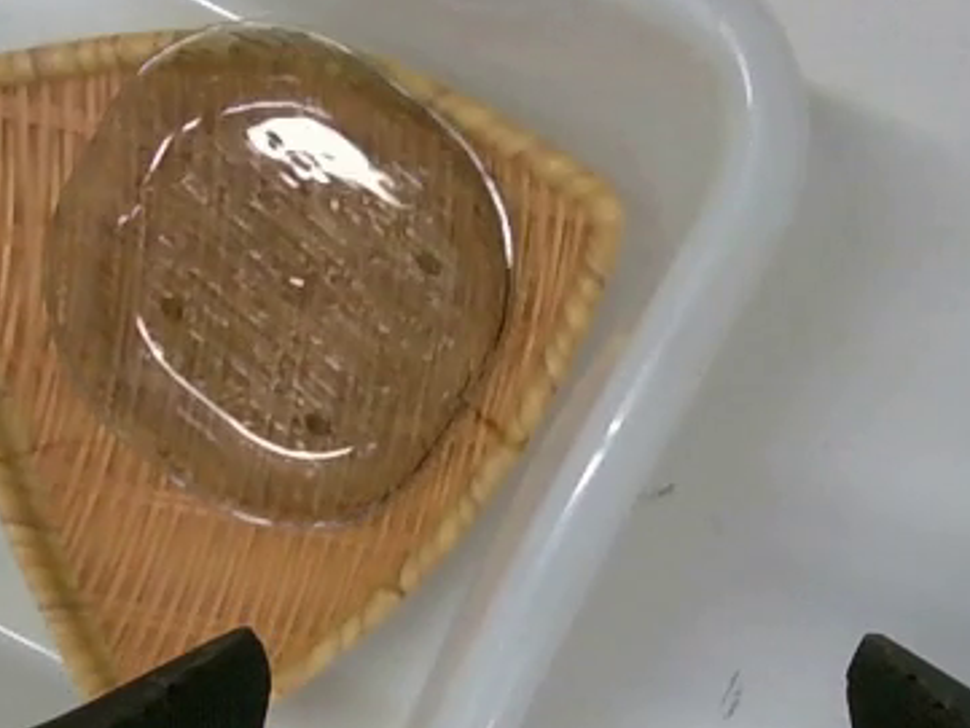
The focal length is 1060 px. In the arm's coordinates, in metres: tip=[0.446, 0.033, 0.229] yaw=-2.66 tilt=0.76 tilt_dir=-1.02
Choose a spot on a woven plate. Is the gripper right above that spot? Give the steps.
Woven plate: pixel (138, 568)
Spot straight below the gripper: (600, 553)
Offset right in the picture ≈ -0.156 m
Offset up in the picture ≈ -0.020 m
Picture right, in the arm's axes = (cos(yaw), sin(yaw)) = (cos(-2.66), sin(-2.66)) = (-0.886, -0.463)
Picture up, in the arm's axes = (-sin(yaw), cos(yaw)) = (0.463, -0.886)
Move = offset right · picture right + offset up · picture up = -0.156 · (-0.886, -0.463) + (-0.020) · (0.463, -0.886) = (0.129, 0.090) m
Target = tip + move = (0.446, 0.033) + (0.129, 0.090) = (0.575, 0.123) m
Distance to move = √(0.129² + 0.090²) = 0.157 m
Lined up (within 0.02 m)? 0.157 ≥ 0.02, so no
